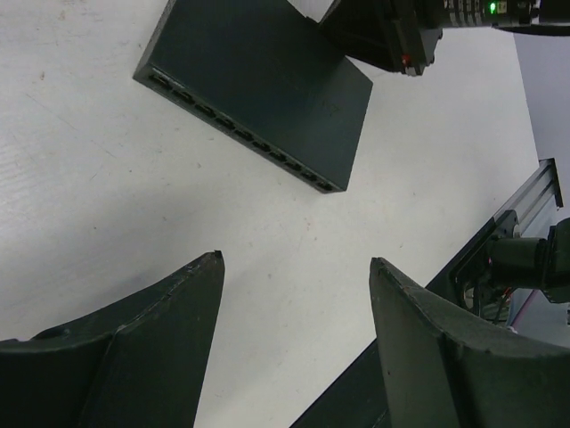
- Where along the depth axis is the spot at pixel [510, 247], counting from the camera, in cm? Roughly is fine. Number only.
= 45
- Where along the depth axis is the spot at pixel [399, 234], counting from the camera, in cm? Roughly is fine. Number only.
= 37
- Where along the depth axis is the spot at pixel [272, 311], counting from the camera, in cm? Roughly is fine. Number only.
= 27
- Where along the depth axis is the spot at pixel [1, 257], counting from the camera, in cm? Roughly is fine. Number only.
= 18
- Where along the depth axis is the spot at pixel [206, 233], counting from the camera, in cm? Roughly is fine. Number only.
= 24
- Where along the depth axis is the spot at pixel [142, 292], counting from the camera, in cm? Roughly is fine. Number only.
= 10
